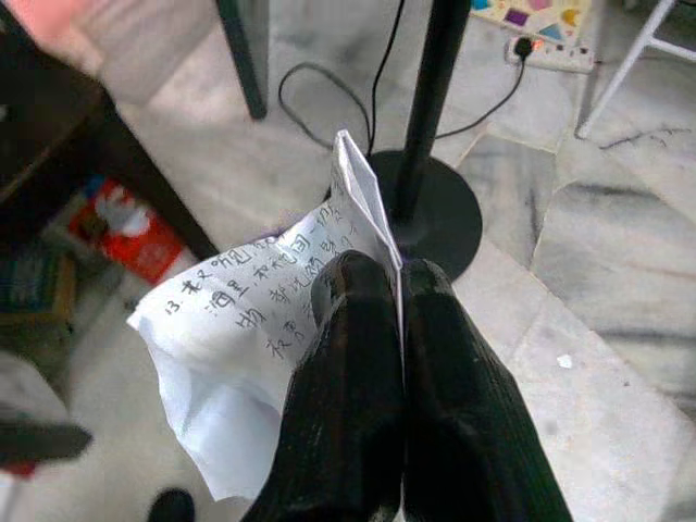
How much more depth does pixel column 644, row 104 have than pixel column 170, row 208? No need to be exact.
Answer: 0.32 meters
Which of pixel column 623, row 204 and pixel column 100, row 115 is the camera farther from?
Answer: pixel column 623, row 204
Compare the depth of pixel column 472, row 297 and pixel column 147, row 81. Which is farther?
Answer: pixel column 147, row 81
what depth is pixel column 202, row 152 at
No need to be exact.
Answer: 0.88 meters
What's the spatial distance between pixel column 623, row 204 and pixel column 147, row 81? No need to be exact.
Answer: 0.99 meters
